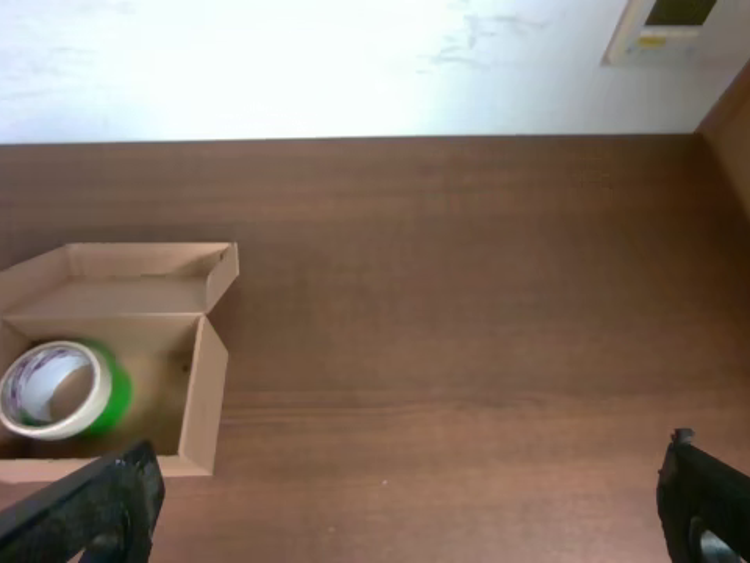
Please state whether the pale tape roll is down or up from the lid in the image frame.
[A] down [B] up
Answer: A
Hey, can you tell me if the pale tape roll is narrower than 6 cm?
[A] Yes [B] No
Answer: B
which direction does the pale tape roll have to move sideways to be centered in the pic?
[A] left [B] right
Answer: B
